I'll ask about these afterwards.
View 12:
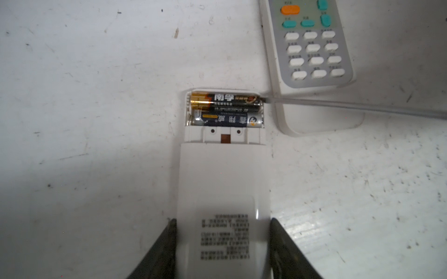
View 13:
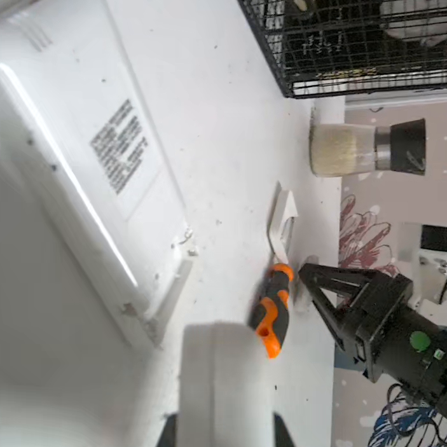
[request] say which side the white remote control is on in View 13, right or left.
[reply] left
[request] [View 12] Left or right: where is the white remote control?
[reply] right
